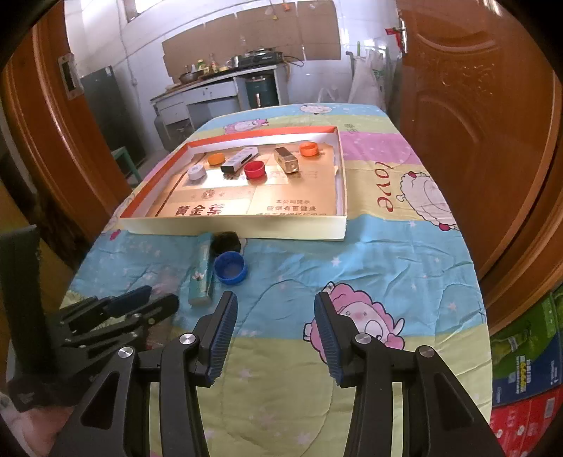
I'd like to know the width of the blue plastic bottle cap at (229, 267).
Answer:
3.0 cm
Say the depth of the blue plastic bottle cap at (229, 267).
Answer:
20.1 cm
